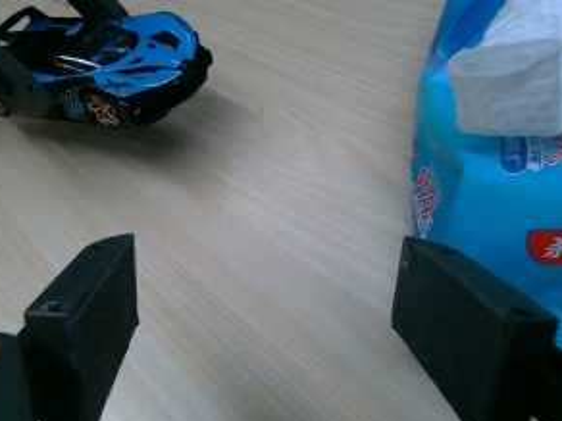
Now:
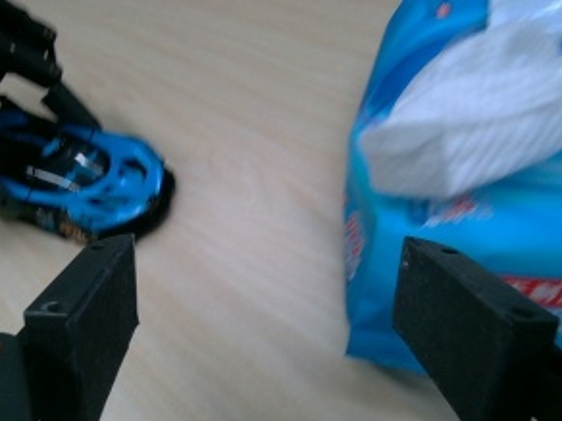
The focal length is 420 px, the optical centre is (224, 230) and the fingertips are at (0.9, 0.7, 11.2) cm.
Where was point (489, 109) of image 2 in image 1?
out of view
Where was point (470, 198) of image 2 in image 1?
out of view
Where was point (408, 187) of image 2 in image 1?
[508, 123]
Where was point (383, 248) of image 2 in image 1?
[470, 200]
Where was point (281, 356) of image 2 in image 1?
[343, 326]
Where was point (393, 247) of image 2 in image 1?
[482, 197]
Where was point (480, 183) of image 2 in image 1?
out of view
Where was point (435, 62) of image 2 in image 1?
out of view
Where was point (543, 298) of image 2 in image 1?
out of view
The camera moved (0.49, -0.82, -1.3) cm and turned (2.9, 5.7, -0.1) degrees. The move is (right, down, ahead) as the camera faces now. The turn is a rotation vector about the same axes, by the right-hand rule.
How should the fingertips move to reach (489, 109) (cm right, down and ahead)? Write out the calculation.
Match in image 1: out of view, so can't triangulate
Depth ≈ 12.5 cm
Right of the camera ≈ 8.0 cm
Down from the camera ≈ -3.7 cm
From the fingertips = (right, down, depth) − fingertips = (8.0, -3.7, 12.5) − (0.9, 0.7, 11.2) = (7.1, -4.4, 1.3) cm
If I closed now, would that point be between the fingertips? no
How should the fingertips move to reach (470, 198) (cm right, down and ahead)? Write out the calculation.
Match in image 1: out of view, so can't triangulate
Depth ≈ 13.3 cm
Right of the camera = (x − centre x) × depth / focal length = (470 − 224) × 13.3 / 420 = 7.8 cm
Down from the camera = (y − centre y) × depth / focal length = (198 − 230) × 13.3 / 420 = -1.0 cm
From the fingertips = (right, down, depth) − fingertips = (7.8, -1.0, 13.3) − (0.9, 0.7, 11.2) = (6.9, -1.7, 2.1) cm
If I closed now, would that point be between the fingertips? no
